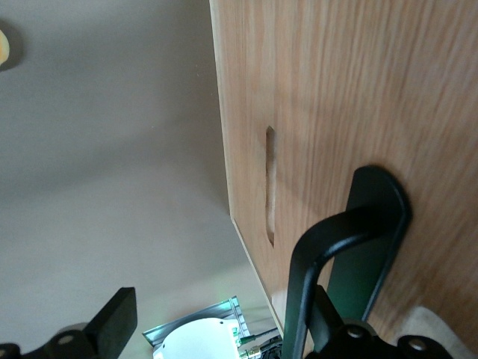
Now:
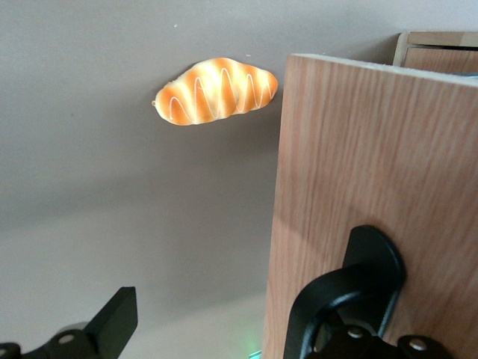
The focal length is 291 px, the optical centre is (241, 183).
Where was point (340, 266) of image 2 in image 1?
moved
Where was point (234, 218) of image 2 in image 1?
[47, 207]
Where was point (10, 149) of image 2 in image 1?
out of view
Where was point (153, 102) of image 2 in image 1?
out of view
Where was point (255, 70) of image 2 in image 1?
out of view
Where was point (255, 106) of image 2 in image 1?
out of view
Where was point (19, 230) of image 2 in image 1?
out of view
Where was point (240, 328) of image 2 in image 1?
hidden
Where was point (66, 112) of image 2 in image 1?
out of view
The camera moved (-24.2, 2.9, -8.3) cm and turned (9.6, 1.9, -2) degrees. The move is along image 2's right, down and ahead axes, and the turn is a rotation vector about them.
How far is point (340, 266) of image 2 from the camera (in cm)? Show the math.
In image 1: it moved, so can't triangulate
Depth ≈ 15.2 cm
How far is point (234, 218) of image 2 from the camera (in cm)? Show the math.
In image 1: (47, 207)
Lens distortion: small
Without the rotation = (47, 207) rotated by (-9.6, -1.9, 2) degrees = (26, 251)
Disparity in x = 26 − 234 = -208 px
Pixels from centre = 26 − 241 = -215 px
Depth = (focal length × move right − pixels from centre × move ahead) / disparity = (291 × (-24.2) − (-215) × (-8.3)) / (-208) = (-7042.2 − 1784.5) / (-208) = -8826.7 / (-208) = 42.4 cm
